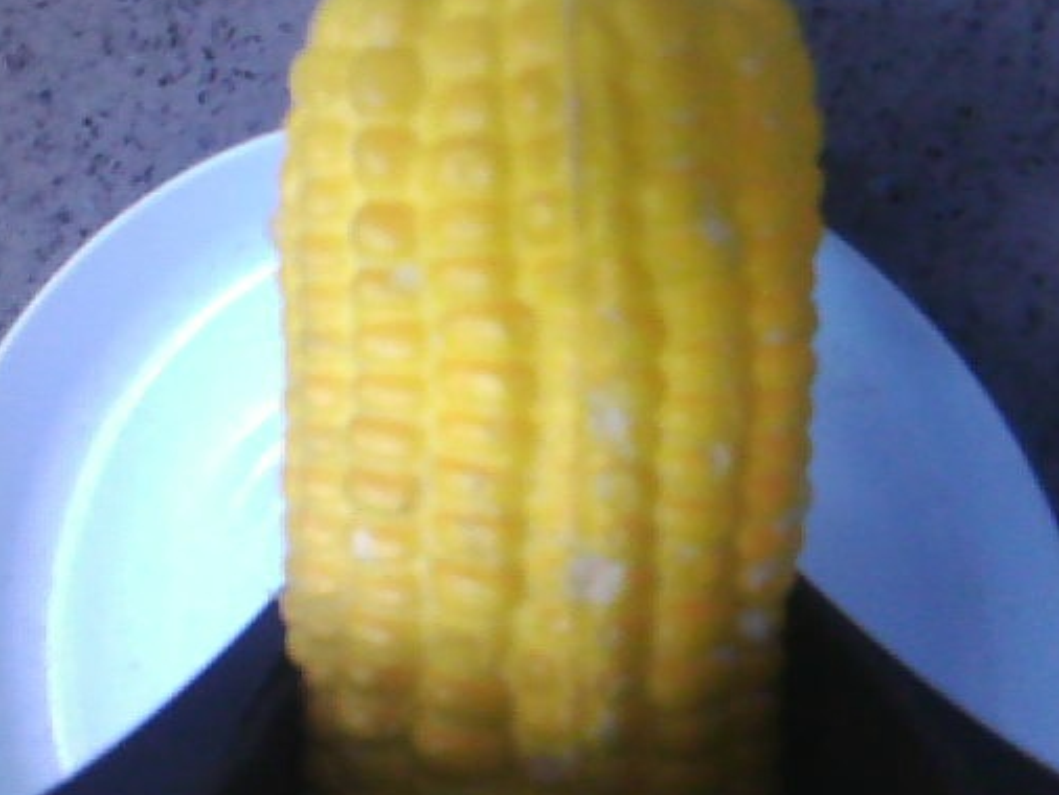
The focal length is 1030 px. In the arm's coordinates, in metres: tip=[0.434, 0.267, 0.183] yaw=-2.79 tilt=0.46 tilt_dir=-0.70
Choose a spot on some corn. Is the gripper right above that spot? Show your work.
Corn: pixel (551, 226)
Going straight down, the gripper lands at: (549, 632)
Offset right in the picture ≈ 0.010 m
Offset up in the picture ≈ 0.040 m
Picture right, in the arm's axes = (cos(yaw), sin(yaw)) = (cos(-2.79), sin(-2.79)) = (-0.939, -0.344)
Picture up, in the arm's axes = (-sin(yaw), cos(yaw)) = (0.344, -0.939)
Move = offset right · picture right + offset up · picture up = 0.010 · (-0.939, -0.344) + 0.040 · (0.344, -0.939) = (0.004, -0.041) m
Target = tip + move = (0.434, 0.267) + (0.004, -0.041) = (0.438, 0.226) m
Length of the move = √(0.004² + (-0.041)²) = 0.041 m
Lined up (within 0.02 m)? 0.041 ≥ 0.02, so no
